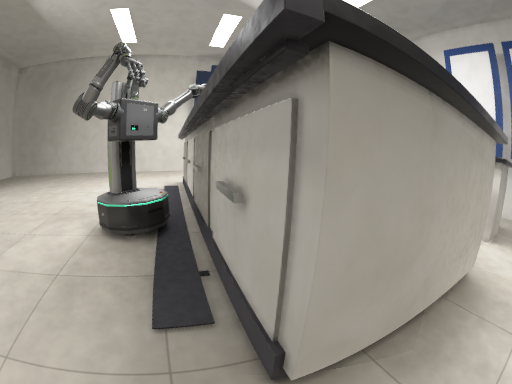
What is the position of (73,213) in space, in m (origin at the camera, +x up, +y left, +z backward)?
(-0.214, 1.817, -1.818)

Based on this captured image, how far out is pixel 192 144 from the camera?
2.318 meters

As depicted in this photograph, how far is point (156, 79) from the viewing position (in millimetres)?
5434

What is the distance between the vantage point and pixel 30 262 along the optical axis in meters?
0.855

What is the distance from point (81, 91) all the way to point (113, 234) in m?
5.807

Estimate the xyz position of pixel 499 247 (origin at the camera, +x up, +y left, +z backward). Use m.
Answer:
(-0.498, -2.185, -1.221)

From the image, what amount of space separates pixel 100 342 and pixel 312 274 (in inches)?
28.65

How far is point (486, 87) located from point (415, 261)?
375.7 cm

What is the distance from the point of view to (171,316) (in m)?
0.741

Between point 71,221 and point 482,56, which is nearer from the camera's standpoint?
point 71,221

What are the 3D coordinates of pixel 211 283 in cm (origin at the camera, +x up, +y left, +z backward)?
(-42.9, 20.8, -102.1)

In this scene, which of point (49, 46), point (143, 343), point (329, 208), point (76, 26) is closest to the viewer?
point (329, 208)

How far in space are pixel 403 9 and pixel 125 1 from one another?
475.9 centimetres

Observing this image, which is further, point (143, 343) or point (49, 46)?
point (49, 46)

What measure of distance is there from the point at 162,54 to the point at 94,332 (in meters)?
6.715

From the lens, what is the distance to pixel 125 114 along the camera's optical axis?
1347 mm

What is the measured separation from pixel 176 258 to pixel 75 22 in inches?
202.95

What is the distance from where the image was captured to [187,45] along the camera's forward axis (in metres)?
4.900

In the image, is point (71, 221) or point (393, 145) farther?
point (71, 221)

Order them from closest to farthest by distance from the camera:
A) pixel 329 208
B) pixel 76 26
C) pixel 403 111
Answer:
pixel 329 208 → pixel 403 111 → pixel 76 26

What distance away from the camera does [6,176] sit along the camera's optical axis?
387.5cm

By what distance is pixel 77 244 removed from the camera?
47.69 inches

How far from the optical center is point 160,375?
480 millimetres
